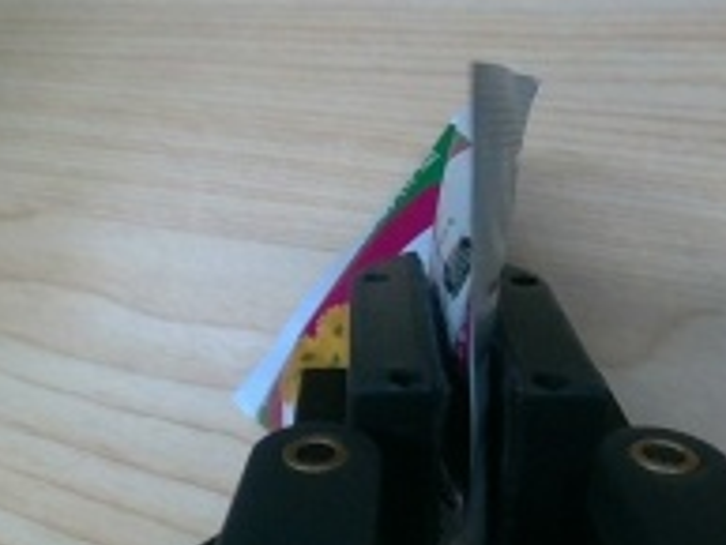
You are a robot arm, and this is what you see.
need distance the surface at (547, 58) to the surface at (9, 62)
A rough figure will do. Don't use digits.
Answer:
thirteen centimetres
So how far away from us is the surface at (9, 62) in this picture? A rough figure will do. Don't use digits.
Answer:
twenty centimetres
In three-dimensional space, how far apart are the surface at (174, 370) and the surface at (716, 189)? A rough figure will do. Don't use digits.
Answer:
ten centimetres
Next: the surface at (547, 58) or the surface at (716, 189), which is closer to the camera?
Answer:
the surface at (716, 189)
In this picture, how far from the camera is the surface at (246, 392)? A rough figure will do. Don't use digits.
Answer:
fourteen centimetres
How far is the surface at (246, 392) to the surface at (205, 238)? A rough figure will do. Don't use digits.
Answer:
four centimetres
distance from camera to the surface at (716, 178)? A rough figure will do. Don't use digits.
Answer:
fifteen centimetres
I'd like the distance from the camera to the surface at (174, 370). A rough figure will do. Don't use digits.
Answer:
fifteen centimetres
